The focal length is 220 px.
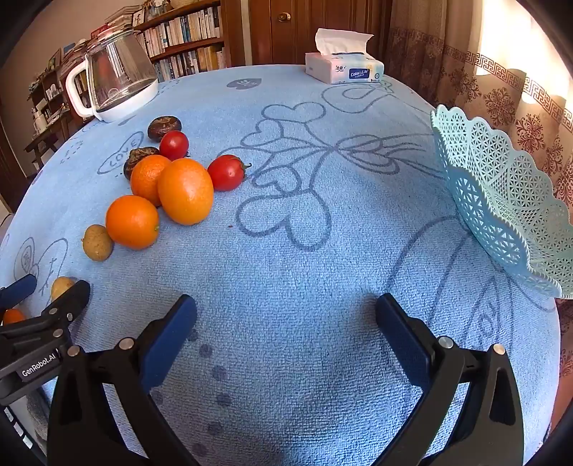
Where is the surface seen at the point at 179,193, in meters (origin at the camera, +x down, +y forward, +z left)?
(-0.025, 0.121, 0.063)

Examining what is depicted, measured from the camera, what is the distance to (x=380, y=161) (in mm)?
176

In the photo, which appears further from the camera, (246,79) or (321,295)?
(246,79)

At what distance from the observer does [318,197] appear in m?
0.150

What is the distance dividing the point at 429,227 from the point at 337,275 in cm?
8.3

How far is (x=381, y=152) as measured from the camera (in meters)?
0.185

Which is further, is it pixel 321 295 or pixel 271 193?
pixel 271 193

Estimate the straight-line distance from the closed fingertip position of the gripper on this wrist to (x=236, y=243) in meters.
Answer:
0.043

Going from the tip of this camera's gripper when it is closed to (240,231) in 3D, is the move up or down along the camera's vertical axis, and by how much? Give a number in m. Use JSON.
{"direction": "up", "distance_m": 0.039}

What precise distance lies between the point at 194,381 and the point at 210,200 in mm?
107

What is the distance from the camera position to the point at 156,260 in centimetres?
12.4

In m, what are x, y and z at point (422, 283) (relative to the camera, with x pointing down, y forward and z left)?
(0.029, 0.111, -0.083)

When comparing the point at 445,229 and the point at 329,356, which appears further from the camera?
the point at 445,229

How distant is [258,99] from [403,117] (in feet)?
0.657

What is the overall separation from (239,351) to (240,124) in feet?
0.709

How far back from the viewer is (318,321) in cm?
10.3

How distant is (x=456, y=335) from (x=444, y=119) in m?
0.185

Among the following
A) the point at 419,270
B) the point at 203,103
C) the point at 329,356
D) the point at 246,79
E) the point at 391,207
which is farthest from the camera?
the point at 246,79

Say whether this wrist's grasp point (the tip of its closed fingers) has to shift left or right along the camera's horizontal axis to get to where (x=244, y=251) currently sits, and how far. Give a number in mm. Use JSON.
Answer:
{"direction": "left", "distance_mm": 24}

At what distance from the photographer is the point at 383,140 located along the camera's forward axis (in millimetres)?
197

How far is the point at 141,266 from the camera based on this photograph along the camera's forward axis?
0.122 meters

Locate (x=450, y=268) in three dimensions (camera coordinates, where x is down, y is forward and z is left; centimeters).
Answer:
(2.2, 11.5, -11.1)

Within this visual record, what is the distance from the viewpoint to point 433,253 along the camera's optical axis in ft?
0.400

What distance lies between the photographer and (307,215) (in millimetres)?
141

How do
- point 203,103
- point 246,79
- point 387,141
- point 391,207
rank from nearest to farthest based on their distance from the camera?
point 391,207
point 387,141
point 203,103
point 246,79

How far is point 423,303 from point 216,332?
0.377ft

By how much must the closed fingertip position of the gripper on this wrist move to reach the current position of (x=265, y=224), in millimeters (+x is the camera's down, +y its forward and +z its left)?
(-43, 9, 13)
